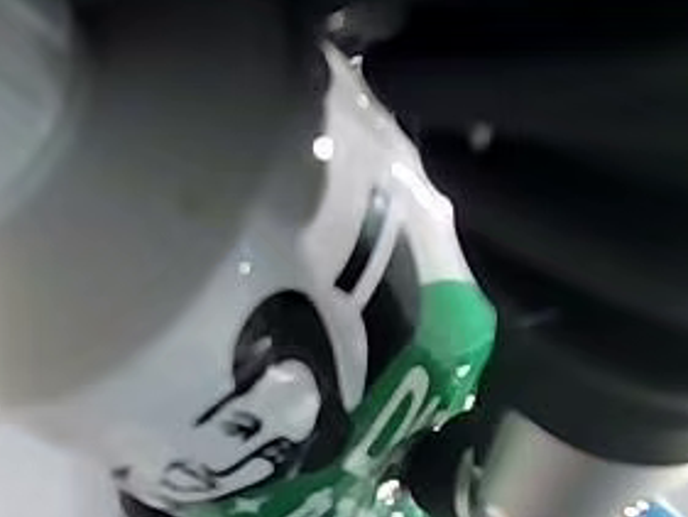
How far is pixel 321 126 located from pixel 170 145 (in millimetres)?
17

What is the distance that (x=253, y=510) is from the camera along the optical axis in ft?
0.387

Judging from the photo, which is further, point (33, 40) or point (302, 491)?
point (302, 491)

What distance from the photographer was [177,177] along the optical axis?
0.242 ft

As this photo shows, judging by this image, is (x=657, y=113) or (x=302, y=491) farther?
(x=302, y=491)

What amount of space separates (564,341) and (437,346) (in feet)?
0.092

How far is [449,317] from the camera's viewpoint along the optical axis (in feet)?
0.367

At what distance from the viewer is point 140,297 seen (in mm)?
78

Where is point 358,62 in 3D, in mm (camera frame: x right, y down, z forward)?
(1, -19, 82)

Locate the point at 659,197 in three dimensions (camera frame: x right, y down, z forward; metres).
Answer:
(0.023, -0.004, 0.061)

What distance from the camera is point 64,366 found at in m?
0.084

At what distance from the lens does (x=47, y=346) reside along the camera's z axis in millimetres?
84

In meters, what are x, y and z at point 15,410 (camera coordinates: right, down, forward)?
(-0.041, 0.019, 0.090)

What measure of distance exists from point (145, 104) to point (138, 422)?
0.041 meters

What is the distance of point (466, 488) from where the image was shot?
11.8 cm

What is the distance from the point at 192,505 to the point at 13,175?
0.206 feet

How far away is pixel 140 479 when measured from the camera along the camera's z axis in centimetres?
10.4

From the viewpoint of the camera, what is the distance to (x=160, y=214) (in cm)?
7.5

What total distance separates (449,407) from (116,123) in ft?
0.218
